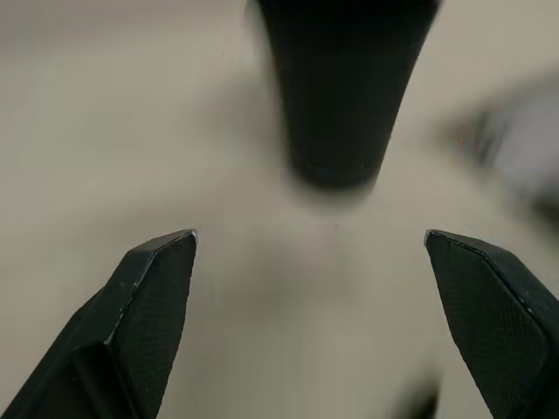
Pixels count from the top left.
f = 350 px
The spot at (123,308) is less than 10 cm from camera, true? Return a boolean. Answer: True
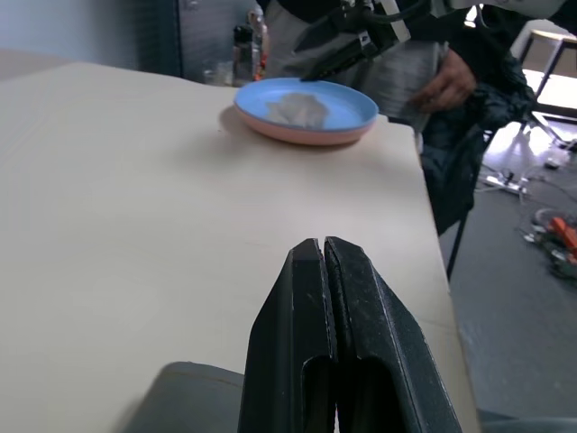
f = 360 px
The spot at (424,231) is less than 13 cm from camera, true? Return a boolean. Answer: False
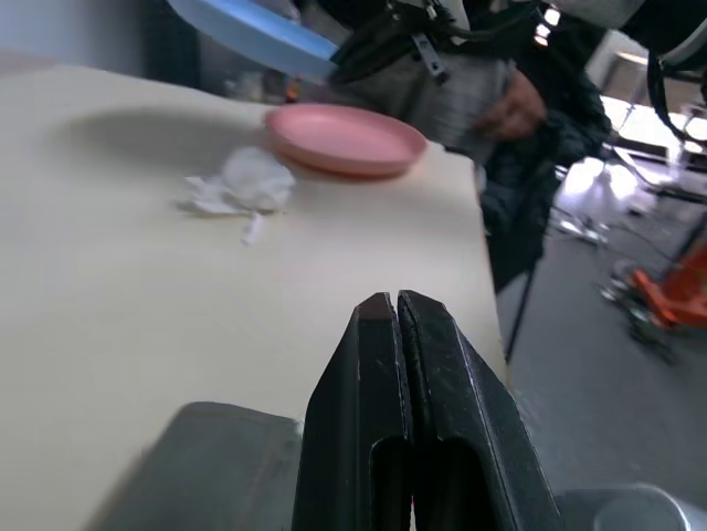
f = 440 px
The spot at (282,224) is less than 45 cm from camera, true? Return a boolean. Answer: True
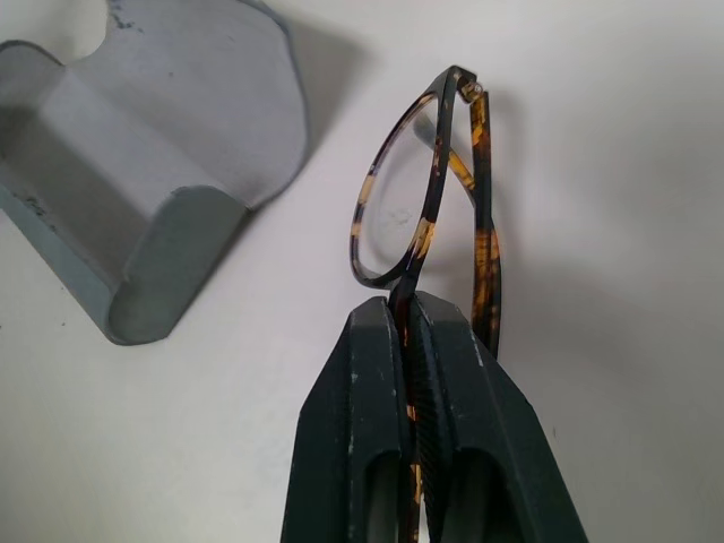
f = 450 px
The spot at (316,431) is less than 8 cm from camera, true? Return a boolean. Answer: True
